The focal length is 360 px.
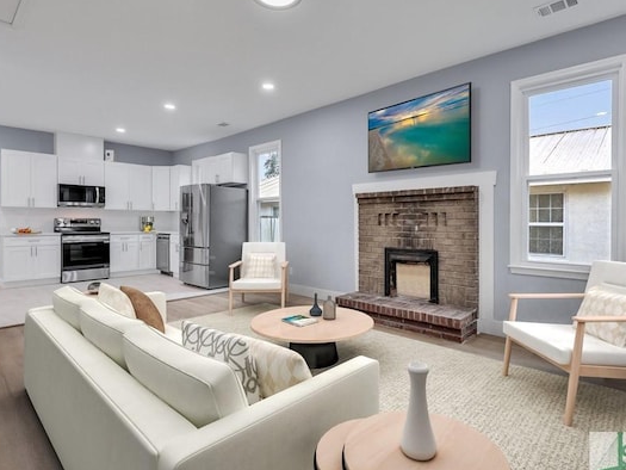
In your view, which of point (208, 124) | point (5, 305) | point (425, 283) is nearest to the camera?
point (425, 283)

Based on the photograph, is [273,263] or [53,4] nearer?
[53,4]

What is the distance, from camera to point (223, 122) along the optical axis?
5982 millimetres

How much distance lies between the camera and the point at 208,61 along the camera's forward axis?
3.73 metres

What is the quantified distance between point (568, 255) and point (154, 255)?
23.8 ft

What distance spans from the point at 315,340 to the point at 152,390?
4.61 feet

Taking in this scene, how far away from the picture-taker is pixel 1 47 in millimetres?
3477

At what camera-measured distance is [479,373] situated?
8.60ft

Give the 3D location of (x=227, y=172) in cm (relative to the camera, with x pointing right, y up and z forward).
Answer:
(-150, 110, 645)

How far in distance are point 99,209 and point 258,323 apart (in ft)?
20.0

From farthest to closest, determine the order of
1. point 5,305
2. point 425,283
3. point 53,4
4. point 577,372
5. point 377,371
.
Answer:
point 5,305
point 425,283
point 53,4
point 577,372
point 377,371

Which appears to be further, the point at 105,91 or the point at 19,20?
the point at 105,91

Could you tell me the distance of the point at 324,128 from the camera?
16.8ft

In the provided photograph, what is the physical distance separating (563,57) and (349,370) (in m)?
3.38

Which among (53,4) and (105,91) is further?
(105,91)

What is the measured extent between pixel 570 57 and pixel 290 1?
244 centimetres

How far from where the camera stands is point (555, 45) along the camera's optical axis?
3105 millimetres

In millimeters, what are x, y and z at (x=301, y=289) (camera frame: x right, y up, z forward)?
(-169, -817, 5510)

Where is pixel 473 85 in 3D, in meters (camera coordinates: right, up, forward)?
(1.66, 1.54, 3.63)

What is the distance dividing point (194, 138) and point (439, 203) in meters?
5.16

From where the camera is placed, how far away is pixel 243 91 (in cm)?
457

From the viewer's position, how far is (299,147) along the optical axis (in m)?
5.49

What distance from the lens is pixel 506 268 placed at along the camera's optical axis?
11.3ft
